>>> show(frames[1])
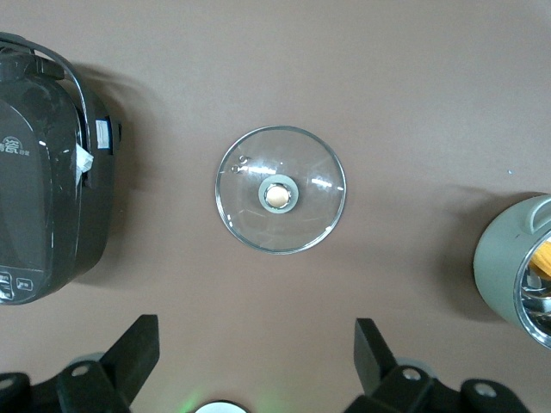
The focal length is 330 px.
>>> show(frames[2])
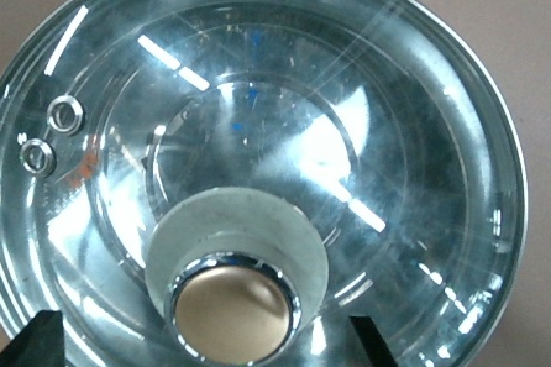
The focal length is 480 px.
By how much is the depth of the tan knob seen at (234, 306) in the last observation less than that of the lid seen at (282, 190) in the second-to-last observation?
42.9 centimetres.
